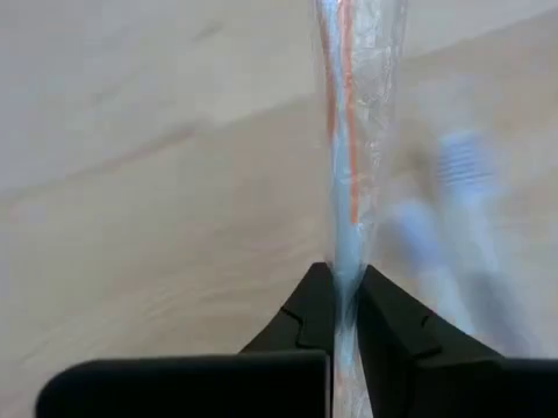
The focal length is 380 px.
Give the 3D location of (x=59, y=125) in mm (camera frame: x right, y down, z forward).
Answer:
(-82, -31, 147)

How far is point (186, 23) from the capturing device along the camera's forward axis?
0.153 metres

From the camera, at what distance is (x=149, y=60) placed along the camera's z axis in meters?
0.151

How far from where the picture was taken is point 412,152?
164 millimetres

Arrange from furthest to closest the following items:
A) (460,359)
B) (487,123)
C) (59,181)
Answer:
1. (487,123)
2. (59,181)
3. (460,359)

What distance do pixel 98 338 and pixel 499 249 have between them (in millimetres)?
177

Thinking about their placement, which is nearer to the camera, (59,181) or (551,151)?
(59,181)

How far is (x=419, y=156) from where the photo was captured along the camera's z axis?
0.164 meters

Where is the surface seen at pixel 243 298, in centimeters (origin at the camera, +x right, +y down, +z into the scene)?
(-1.4, 3.7, 15.5)

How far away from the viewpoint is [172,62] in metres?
0.152

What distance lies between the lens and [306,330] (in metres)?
0.067

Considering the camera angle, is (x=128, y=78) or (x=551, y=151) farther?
(x=551, y=151)

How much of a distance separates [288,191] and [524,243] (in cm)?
11.7

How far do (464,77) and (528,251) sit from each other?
0.290ft

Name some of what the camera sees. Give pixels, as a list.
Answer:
- blurred wrapped toothbrush [345, 174]

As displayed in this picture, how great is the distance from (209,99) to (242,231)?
0.179ft

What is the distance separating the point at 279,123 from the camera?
0.515ft

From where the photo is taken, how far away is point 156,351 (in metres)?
0.152
